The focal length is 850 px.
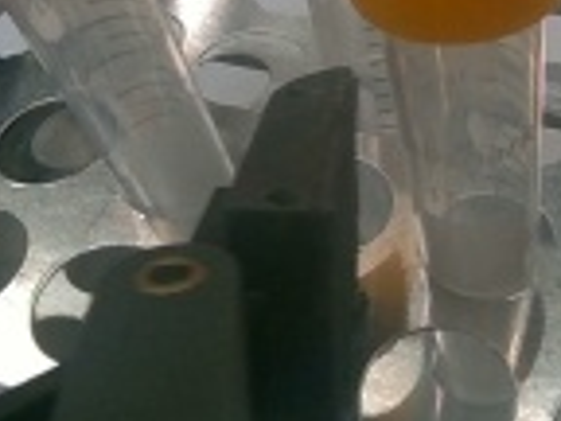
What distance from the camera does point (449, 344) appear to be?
106 millimetres

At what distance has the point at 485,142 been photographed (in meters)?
0.091

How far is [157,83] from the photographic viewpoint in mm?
112

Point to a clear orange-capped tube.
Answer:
(465, 72)

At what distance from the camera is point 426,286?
11.2cm

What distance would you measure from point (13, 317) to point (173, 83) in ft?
0.124

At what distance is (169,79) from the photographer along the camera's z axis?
11.2 centimetres

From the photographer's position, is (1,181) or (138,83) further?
(1,181)

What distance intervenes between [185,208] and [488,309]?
43 mm

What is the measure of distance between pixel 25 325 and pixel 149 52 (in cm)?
4.0

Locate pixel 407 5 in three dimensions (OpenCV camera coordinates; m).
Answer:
(0.011, -0.018, 0.075)

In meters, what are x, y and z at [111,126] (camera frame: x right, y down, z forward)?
(-0.021, -0.011, 0.114)

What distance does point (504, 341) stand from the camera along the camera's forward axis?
0.343 ft

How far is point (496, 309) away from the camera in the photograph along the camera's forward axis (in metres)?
0.108

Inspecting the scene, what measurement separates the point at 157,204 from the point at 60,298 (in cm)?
1.8

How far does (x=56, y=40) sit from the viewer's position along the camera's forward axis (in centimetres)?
10.4

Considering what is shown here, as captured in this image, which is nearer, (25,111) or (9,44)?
(25,111)
